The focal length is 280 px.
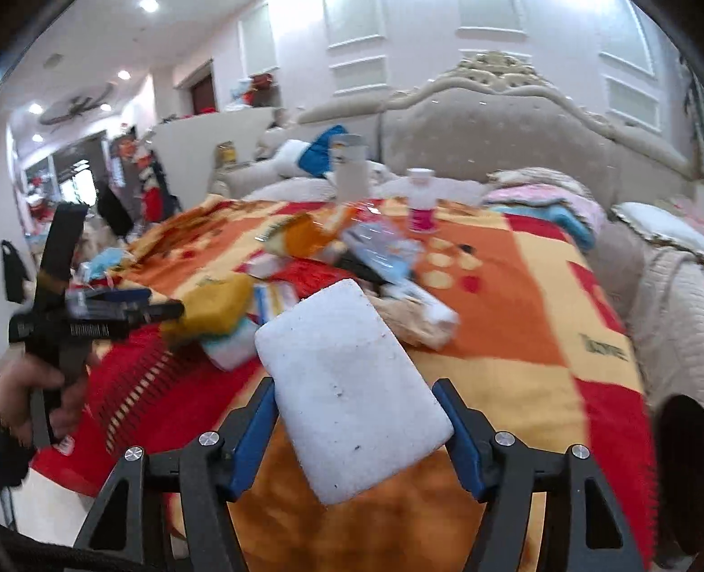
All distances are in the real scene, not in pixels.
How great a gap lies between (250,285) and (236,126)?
6.762 ft

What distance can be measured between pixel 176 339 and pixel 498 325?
30.7 centimetres

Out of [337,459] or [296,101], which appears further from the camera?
[296,101]

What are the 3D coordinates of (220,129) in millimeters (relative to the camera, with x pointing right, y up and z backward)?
(-933, 1152, -1614)

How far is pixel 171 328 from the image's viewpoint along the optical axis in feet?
0.735

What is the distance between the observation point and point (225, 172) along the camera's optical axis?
1.627 metres

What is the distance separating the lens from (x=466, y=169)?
139.7cm

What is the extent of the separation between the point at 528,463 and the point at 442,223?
470mm

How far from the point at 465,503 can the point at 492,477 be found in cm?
8.6

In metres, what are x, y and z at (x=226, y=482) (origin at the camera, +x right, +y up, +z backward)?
(-0.035, -0.053, -0.057)

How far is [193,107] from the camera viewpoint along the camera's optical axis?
8.558ft

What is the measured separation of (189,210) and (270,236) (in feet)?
1.665

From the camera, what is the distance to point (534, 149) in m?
1.130

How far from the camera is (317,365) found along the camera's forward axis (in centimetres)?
10.8

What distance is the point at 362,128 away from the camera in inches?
66.95

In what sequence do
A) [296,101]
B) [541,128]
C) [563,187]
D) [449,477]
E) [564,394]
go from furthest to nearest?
[296,101], [541,128], [563,187], [564,394], [449,477]

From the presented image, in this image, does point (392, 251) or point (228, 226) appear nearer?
point (392, 251)

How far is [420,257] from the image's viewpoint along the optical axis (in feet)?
1.219

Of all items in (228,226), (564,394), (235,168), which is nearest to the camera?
(564,394)

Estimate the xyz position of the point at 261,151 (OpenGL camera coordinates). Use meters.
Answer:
(-0.726, 1.108, -1.993)

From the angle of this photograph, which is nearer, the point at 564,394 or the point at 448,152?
the point at 564,394

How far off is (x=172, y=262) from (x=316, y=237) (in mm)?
390

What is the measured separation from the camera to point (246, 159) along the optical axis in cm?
188.9
